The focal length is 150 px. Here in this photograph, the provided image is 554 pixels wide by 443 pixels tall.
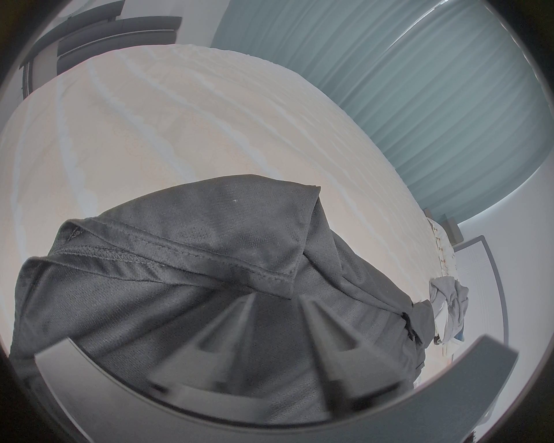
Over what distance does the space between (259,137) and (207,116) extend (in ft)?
0.219

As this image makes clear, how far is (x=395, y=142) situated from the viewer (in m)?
0.941

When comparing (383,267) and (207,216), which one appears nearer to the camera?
(207,216)

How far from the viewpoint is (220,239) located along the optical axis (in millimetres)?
93

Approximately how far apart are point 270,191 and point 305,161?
95 mm

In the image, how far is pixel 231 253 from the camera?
93 millimetres

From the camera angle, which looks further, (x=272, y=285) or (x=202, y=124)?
(x=202, y=124)

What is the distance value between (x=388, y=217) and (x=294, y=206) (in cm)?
27.5

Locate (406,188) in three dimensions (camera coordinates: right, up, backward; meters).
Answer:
(0.873, 0.215, -0.788)

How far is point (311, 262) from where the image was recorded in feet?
0.397

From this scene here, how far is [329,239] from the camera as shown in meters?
0.139

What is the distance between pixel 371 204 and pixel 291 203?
0.205 m

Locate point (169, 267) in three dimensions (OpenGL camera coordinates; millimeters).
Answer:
(-61, -27, -72)

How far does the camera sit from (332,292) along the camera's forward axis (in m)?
0.124

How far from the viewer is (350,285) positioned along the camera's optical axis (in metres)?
0.136

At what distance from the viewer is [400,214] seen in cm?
37.1

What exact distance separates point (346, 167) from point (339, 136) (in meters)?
0.158

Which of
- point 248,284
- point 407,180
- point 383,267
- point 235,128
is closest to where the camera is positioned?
point 248,284

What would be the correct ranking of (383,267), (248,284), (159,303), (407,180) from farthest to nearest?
1. (407,180)
2. (383,267)
3. (248,284)
4. (159,303)

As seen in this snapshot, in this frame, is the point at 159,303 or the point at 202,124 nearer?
the point at 159,303

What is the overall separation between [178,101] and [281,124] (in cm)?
15.1

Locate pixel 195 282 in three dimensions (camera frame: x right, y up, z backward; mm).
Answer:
(-46, -35, -76)

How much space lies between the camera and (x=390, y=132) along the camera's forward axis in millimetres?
913
